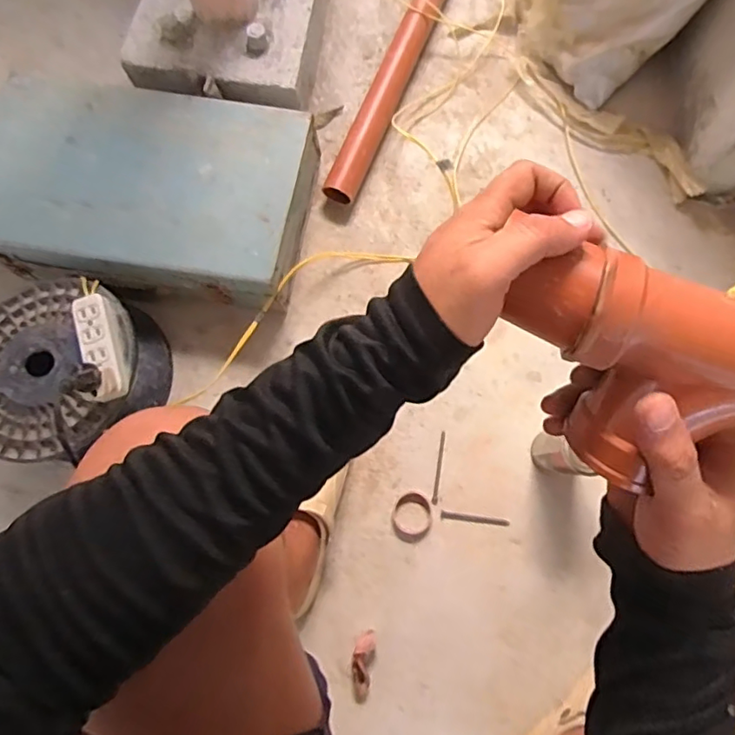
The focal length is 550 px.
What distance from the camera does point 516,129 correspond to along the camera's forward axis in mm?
954

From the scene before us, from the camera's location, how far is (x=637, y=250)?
91.4 centimetres

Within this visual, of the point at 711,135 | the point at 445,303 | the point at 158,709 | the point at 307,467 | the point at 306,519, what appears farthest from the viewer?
the point at 711,135

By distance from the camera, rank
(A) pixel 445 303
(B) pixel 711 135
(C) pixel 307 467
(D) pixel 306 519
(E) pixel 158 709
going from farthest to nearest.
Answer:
(B) pixel 711 135 → (D) pixel 306 519 → (E) pixel 158 709 → (C) pixel 307 467 → (A) pixel 445 303

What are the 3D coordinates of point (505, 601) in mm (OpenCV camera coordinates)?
(196, 319, 824)

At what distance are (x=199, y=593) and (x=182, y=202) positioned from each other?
652 millimetres

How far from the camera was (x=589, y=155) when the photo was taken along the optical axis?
0.928 m

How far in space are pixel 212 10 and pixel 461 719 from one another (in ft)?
3.649

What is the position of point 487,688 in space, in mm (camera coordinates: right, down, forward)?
(164, 419, 807)

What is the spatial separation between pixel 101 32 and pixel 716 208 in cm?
121.0

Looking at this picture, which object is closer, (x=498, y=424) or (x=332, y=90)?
(x=498, y=424)

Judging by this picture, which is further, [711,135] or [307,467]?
[711,135]

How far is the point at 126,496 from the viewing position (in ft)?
0.950

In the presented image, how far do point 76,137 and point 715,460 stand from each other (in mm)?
932

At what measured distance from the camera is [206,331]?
910mm

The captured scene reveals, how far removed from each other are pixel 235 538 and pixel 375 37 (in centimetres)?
102.1

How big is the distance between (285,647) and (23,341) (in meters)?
0.567

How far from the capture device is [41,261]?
84.1 cm

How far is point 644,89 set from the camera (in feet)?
3.134

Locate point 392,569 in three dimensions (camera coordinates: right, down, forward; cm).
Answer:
(3.8, 27.8, 83.8)

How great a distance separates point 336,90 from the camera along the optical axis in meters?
0.976

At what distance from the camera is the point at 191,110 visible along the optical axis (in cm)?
82.5

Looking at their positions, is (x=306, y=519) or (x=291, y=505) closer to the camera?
(x=291, y=505)
